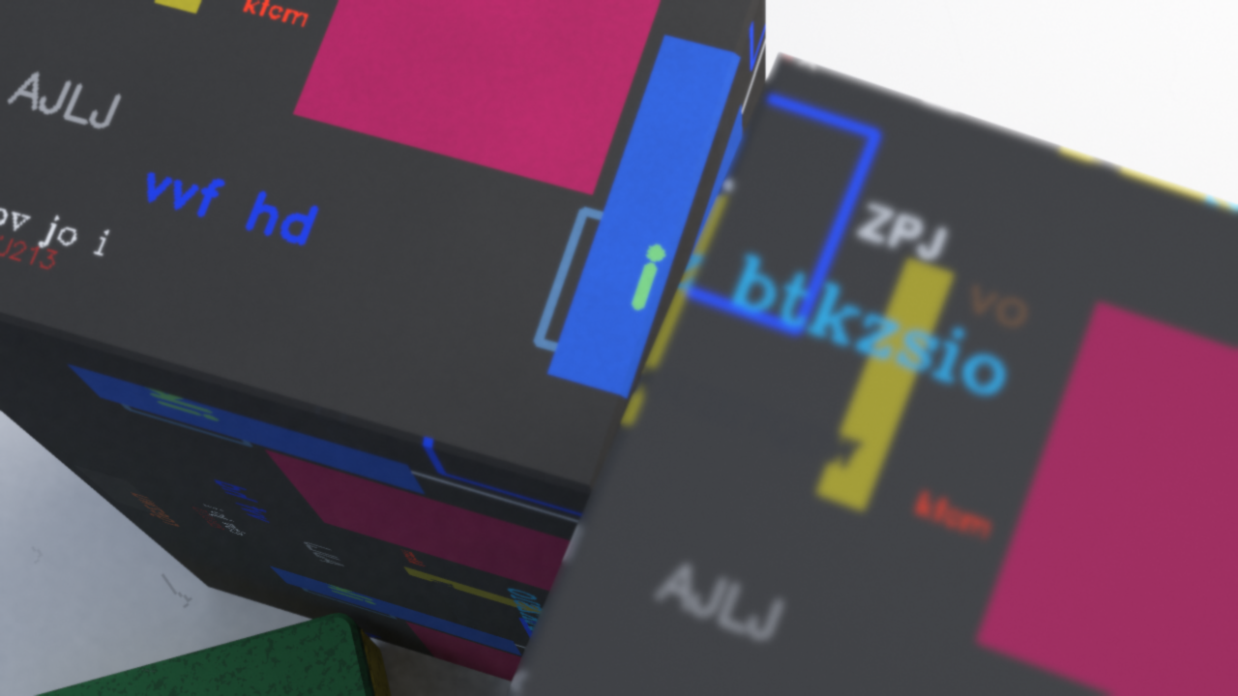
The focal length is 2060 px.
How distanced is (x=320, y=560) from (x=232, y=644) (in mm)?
51

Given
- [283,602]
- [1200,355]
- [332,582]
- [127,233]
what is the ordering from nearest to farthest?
1. [1200,355]
2. [127,233]
3. [332,582]
4. [283,602]

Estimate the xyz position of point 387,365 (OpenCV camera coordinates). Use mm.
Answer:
(-26, 2, 231)

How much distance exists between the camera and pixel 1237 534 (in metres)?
0.136

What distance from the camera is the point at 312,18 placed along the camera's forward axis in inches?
9.68

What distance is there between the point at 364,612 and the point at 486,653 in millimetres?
23

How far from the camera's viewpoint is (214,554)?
356 mm

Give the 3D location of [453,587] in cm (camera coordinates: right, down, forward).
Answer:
(-2.5, 3.6, 31.0)

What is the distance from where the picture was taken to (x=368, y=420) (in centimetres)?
22.9

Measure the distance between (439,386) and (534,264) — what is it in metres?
0.018

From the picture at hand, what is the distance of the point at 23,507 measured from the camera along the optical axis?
1.340 ft

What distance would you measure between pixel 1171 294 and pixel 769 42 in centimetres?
29.6

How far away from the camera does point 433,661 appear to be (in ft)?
1.289

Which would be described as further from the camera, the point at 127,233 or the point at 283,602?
the point at 283,602

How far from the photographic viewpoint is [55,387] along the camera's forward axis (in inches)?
10.35

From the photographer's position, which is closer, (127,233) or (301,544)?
(127,233)

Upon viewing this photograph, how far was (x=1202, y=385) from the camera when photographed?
139 millimetres

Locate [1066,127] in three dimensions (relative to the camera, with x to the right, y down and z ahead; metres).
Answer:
(0.091, -0.045, 0.420)

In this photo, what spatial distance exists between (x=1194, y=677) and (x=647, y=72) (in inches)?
4.93

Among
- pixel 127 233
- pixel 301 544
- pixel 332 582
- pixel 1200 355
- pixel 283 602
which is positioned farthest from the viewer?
pixel 283 602

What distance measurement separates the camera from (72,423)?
0.283 m

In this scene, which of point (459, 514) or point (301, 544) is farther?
point (301, 544)
